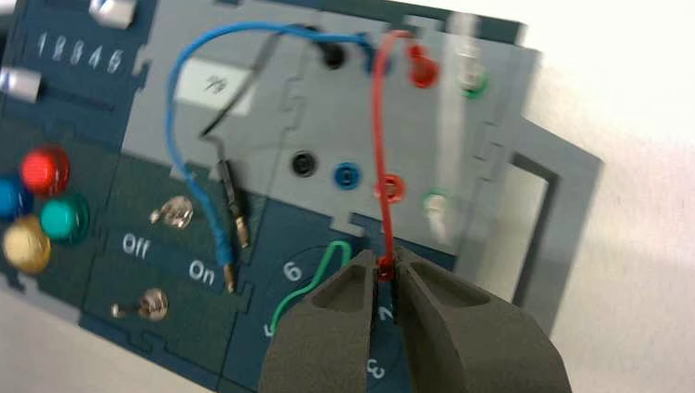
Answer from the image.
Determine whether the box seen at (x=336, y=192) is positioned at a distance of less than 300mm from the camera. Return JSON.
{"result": true}
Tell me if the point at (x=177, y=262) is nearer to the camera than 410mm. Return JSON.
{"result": true}
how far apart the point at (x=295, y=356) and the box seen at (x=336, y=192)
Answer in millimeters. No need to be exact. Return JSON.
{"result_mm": 129}
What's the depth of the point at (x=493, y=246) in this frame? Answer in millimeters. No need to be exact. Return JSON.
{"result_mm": 255}
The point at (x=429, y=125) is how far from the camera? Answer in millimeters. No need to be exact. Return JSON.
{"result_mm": 184}
